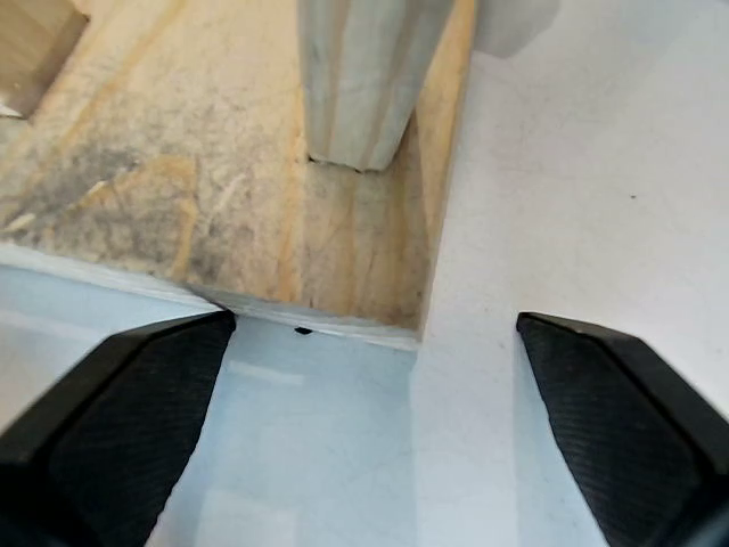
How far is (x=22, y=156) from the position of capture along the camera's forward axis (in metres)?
0.090

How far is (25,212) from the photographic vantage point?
84 mm

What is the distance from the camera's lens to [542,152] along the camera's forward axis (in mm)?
121

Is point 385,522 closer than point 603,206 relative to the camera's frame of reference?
Yes

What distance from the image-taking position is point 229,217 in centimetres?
8.5

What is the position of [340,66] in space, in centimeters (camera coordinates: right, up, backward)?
(-0.6, 4.1, -6.2)

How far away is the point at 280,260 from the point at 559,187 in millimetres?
96

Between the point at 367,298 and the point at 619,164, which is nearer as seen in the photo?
the point at 367,298

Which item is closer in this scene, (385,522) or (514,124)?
(385,522)

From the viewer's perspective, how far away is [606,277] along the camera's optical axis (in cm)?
10.7

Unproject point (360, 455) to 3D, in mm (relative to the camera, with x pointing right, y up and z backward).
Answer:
(-3, -42, -93)

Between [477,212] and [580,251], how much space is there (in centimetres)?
3.4

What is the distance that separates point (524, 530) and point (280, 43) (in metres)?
0.151

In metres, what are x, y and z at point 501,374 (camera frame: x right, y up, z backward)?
(0.037, -0.022, -0.098)

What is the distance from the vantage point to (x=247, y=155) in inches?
3.61

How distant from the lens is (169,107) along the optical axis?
3.80 inches

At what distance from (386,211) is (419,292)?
0.89 inches

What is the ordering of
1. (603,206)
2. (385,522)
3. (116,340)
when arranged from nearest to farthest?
(116,340), (385,522), (603,206)

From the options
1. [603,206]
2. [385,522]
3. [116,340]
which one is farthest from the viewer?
[603,206]

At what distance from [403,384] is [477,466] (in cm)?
2.8

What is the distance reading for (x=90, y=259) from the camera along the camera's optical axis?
0.080 m

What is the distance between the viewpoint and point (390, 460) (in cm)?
9.2

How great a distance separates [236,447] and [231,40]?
0.119 meters
